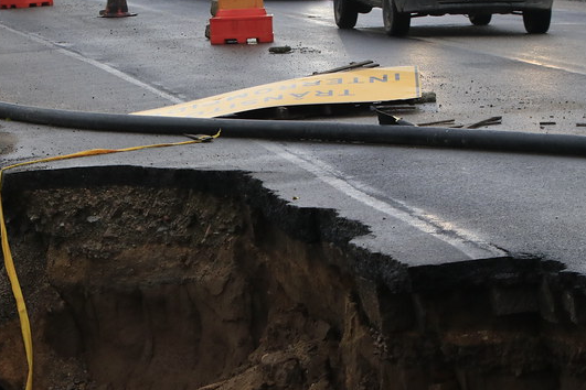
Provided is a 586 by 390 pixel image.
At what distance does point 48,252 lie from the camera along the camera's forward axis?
24.3 feet

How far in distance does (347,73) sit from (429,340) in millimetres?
5200

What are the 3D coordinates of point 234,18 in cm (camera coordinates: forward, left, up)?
(1518, 67, 203)

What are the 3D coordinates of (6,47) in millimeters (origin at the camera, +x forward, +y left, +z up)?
(15044, 3297, 1696)

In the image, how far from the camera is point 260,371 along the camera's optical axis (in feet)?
19.3

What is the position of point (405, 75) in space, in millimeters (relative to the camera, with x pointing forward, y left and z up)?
(10195, -856, 915)

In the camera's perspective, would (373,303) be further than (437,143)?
No

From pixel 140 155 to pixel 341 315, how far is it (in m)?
2.56

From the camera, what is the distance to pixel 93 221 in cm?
733

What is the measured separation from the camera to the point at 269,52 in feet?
46.4

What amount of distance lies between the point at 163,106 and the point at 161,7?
10.8 metres

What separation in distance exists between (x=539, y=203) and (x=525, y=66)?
6.16m

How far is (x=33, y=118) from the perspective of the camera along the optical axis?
9391 millimetres

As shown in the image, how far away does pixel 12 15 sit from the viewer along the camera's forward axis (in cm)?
1951

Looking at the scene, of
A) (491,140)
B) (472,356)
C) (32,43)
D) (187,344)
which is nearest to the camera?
(472,356)

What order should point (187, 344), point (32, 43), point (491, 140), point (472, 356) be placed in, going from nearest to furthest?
point (472, 356) → point (187, 344) → point (491, 140) → point (32, 43)

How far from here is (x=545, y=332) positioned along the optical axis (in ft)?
17.3

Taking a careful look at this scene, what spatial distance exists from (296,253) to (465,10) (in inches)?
382

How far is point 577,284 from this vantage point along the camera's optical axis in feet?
17.4

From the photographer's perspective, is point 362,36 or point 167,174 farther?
point 362,36

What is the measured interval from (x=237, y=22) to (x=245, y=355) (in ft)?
30.1

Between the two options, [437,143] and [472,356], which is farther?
[437,143]

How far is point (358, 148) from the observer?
27.7 feet
